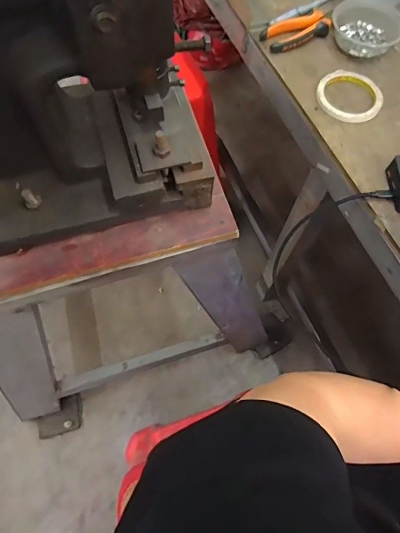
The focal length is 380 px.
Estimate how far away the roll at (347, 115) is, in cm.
58.6
